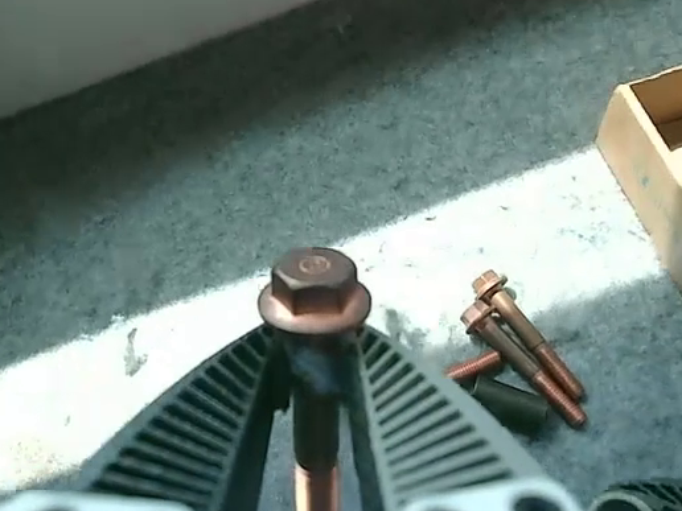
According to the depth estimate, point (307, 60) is 42.0 centimetres from the camera.
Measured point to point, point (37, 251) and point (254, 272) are 14.8 centimetres apart.
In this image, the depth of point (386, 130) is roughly 38.4 centimetres.
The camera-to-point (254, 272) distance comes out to 35.4 centimetres.
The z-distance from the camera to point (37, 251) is 38.4 centimetres.
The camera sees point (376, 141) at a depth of 38.1 centimetres.
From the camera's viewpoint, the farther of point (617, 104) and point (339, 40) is point (339, 40).
